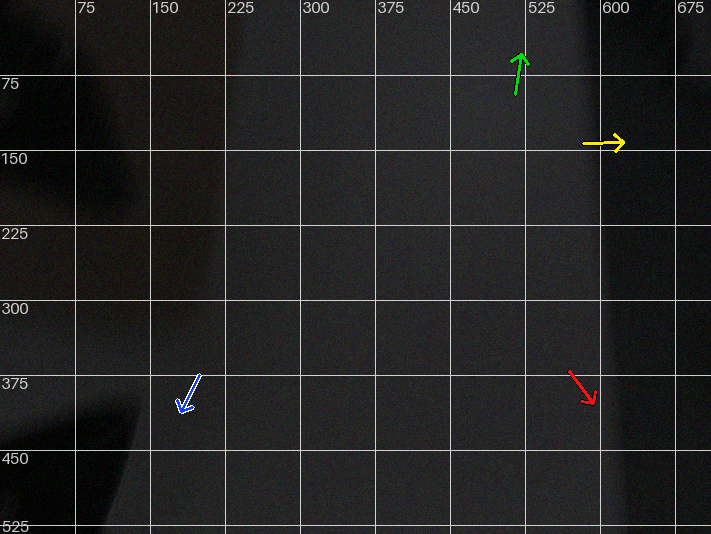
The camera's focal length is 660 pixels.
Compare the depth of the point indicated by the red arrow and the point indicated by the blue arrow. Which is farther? The point indicated by the red arrow sits farther back.
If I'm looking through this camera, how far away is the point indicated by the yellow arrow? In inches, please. Maybe 69.3 inches.
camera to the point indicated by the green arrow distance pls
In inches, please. 15.8 inches.
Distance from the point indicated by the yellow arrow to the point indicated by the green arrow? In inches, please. I get 59.3 inches.
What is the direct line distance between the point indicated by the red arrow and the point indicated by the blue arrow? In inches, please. They're about 8.4 inches apart.
